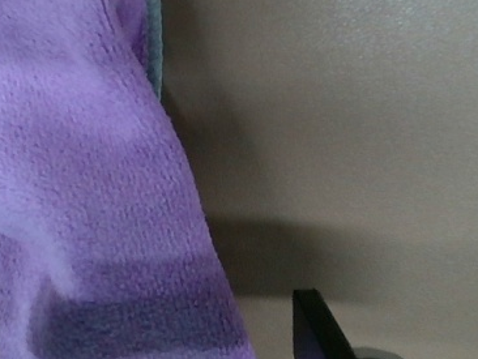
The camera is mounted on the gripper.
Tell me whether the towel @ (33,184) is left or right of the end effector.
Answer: left
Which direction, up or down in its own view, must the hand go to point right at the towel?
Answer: up
